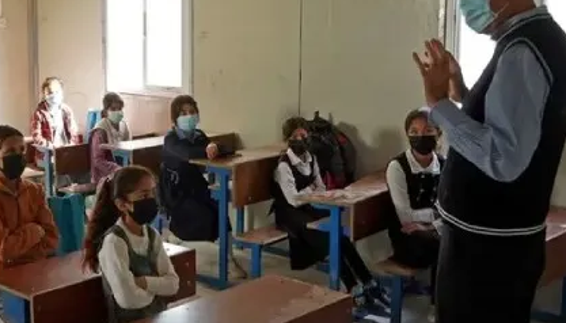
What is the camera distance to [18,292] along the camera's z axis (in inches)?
110

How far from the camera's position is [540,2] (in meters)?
4.53

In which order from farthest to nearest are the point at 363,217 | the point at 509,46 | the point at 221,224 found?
1. the point at 221,224
2. the point at 363,217
3. the point at 509,46

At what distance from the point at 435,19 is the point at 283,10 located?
1136 mm

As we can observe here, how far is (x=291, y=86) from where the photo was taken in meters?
5.65

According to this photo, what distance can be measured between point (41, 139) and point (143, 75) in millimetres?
933

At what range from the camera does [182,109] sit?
206 inches

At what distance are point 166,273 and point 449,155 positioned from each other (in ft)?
3.84

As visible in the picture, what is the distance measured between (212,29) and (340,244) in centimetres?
244

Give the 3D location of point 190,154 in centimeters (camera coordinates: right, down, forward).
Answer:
(-55, -4, 511)

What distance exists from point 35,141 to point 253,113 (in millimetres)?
1827

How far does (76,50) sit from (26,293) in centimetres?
481

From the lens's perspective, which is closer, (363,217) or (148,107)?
(363,217)

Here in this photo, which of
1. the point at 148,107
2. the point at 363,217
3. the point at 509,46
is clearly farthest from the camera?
the point at 148,107

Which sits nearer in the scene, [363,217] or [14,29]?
[363,217]

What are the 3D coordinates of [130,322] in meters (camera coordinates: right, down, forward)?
(-0.48, 0.51, 2.74)

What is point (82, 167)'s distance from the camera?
618 centimetres

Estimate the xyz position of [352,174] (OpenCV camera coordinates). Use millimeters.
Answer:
(422, 79, 5349)

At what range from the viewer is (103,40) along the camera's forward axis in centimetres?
705

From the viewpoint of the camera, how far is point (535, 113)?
6.65ft

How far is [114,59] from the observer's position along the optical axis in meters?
7.04

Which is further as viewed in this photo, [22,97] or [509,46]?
[22,97]

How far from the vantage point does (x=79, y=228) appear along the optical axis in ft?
12.2
